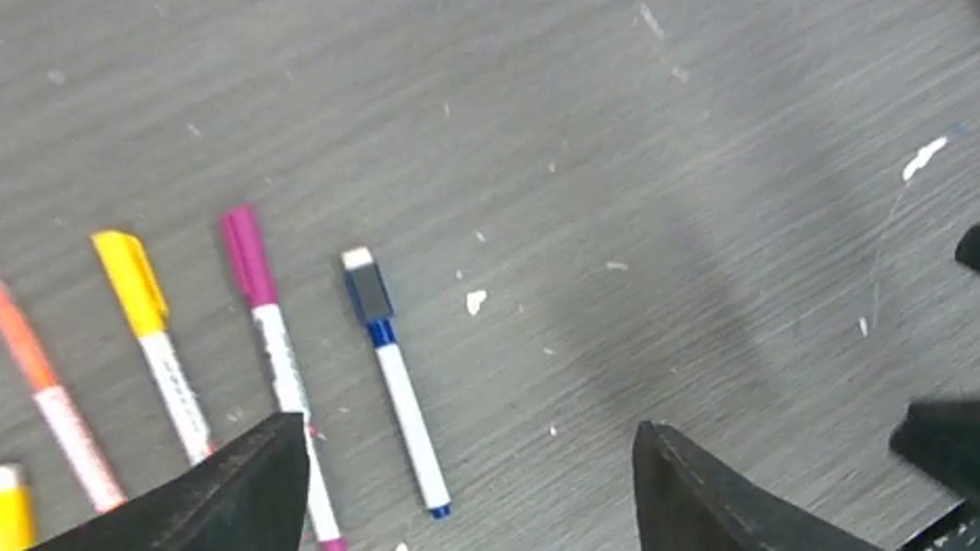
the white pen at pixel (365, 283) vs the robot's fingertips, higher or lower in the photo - Higher.
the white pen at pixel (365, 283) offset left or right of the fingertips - 4cm left.
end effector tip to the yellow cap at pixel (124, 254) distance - 21cm.
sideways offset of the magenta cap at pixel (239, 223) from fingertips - 9cm left.
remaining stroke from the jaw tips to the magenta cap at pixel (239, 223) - 15cm.
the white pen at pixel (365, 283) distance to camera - 32cm.
